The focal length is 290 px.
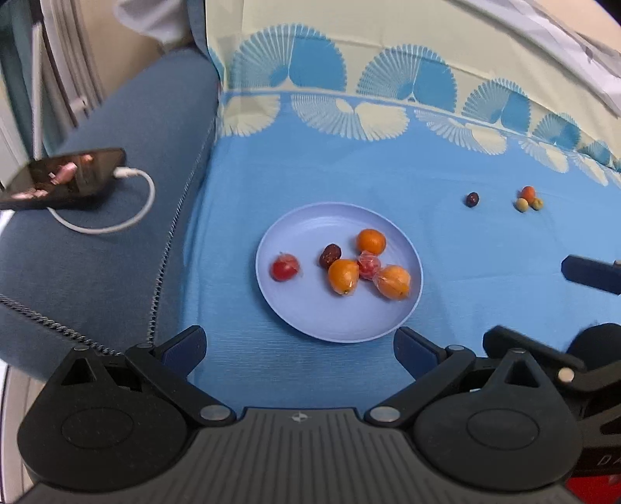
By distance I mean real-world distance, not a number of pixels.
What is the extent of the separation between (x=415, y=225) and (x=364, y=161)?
6.45 inches

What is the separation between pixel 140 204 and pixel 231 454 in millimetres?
260

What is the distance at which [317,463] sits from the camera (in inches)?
1.74

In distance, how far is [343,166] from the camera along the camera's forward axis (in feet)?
1.594

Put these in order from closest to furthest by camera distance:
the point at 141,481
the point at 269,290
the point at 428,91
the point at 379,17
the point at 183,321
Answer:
the point at 141,481, the point at 183,321, the point at 269,290, the point at 379,17, the point at 428,91

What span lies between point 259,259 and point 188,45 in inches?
23.45

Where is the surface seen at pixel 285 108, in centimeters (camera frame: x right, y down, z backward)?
(-3.6, -33.6, -58.5)

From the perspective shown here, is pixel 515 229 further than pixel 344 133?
No

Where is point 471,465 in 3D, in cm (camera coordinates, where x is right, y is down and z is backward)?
(3.3, 4.0, -3.8)

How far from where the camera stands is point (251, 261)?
1.161 feet

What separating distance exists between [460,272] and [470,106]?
1.799ft

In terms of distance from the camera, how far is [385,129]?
56.2cm

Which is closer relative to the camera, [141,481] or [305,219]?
[141,481]

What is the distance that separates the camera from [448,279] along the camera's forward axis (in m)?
0.351

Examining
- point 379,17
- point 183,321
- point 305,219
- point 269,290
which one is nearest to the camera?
point 183,321

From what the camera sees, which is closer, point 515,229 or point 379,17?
point 515,229

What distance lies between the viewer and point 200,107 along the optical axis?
439 millimetres

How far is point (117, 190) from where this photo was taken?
0.750 ft

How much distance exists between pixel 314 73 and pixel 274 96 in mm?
107

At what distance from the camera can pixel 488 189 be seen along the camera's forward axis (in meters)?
0.471

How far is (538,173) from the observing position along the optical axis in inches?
20.52

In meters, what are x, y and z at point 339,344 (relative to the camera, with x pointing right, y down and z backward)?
(0.040, 0.091, -0.297)

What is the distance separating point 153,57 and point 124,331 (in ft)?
2.852
